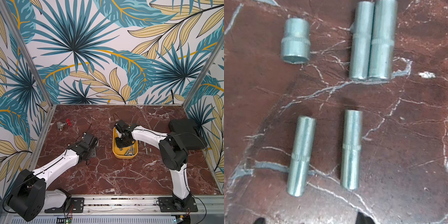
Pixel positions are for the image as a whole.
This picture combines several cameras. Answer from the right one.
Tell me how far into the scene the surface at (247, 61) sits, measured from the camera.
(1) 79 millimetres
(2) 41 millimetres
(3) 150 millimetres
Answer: 3
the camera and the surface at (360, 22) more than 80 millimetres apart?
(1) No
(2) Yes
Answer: 2
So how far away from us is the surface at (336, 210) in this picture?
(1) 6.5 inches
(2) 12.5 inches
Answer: 1
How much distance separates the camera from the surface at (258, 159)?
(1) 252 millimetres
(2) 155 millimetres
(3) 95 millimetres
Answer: 2
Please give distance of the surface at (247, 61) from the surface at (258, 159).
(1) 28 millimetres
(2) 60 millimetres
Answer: 2
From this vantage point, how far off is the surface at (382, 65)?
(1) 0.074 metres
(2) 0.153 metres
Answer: 2
